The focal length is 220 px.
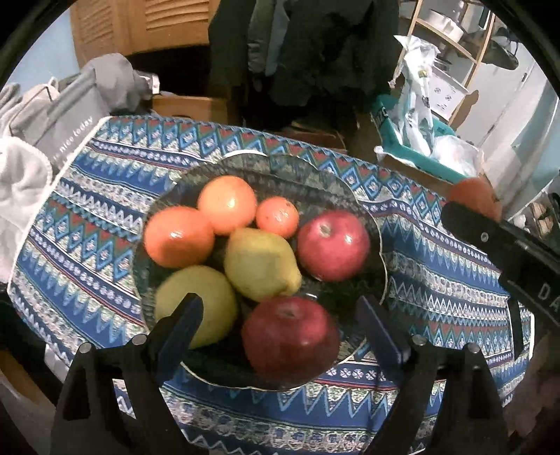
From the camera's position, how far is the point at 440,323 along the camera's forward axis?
0.212 m

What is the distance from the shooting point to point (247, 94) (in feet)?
2.104

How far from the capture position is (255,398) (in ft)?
0.520

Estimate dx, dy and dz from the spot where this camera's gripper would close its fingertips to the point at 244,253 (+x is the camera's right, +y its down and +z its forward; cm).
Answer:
(-2.8, -2.0, 4.6)

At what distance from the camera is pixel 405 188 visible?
280 millimetres

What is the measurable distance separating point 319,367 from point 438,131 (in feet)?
2.710

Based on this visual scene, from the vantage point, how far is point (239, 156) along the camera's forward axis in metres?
0.237

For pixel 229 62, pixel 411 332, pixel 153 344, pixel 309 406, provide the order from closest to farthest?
pixel 153 344
pixel 309 406
pixel 411 332
pixel 229 62

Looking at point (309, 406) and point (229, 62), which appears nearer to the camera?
point (309, 406)

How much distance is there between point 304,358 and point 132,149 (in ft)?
1.212

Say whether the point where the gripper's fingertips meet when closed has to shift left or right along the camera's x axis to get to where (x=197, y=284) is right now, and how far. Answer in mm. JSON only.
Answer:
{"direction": "left", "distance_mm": 62}

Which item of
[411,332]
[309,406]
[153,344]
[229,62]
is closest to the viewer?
[153,344]

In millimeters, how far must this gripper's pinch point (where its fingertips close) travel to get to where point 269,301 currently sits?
28

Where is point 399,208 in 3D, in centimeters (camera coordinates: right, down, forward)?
(15.7, -3.6, 24.5)

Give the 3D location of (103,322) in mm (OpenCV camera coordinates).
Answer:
(-194, 96, 165)

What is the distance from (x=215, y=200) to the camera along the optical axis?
20.3cm

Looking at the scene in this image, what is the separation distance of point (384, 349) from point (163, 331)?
0.306 ft

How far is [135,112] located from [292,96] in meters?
0.552

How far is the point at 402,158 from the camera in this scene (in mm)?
422

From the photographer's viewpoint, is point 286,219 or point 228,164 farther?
point 228,164

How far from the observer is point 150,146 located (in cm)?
27.7

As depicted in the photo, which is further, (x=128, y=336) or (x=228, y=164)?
(x=228, y=164)

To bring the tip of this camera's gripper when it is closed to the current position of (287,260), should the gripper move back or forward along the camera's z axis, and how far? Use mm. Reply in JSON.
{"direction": "forward", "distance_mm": 50}

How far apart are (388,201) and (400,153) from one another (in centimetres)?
25.0

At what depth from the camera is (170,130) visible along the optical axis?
0.284 meters

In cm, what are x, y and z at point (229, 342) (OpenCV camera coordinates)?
(-4.2, 9.2, 16.6)

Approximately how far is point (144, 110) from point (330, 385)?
0.919 m
